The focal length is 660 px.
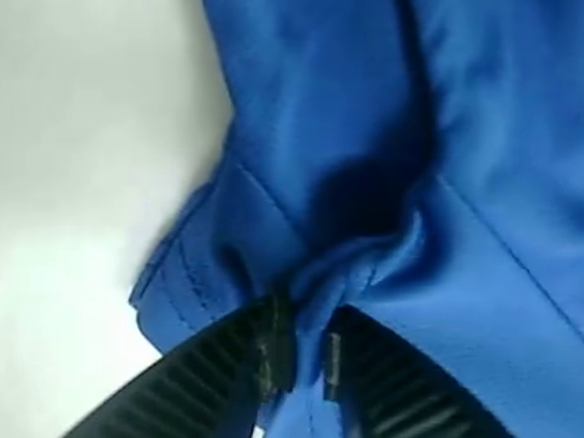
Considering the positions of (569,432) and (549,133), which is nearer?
(549,133)

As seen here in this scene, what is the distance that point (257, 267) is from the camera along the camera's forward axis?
13.3 cm

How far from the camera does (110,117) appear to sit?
0.127 m

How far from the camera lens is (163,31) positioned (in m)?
0.120

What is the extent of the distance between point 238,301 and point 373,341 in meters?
0.033

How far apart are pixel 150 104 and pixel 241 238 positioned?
0.031 m

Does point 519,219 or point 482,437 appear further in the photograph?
point 519,219

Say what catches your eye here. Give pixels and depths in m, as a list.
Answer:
- blue cloth [553, 88]: 0.121 m

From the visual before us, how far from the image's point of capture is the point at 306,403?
14.5 centimetres

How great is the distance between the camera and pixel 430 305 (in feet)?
0.437

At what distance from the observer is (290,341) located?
0.126m

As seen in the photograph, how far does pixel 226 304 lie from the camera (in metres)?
0.135

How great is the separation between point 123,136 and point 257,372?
0.166ft

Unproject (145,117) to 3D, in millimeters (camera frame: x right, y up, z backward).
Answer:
(-27, 19, -126)

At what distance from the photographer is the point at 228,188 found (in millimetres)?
129

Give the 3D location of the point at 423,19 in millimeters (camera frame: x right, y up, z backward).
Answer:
(23, 35, -117)

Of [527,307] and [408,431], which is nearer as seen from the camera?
[408,431]

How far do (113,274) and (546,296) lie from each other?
0.090 meters
